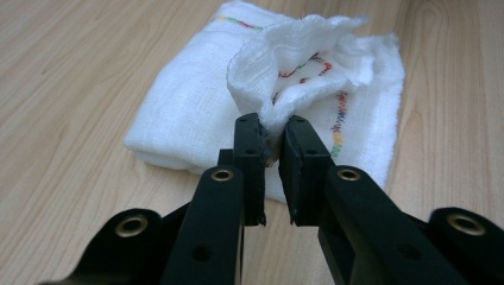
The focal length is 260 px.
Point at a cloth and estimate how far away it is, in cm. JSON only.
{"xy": [275, 65], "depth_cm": 10.5}
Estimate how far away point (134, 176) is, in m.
0.16
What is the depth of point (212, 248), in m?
0.05
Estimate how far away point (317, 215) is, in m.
0.08
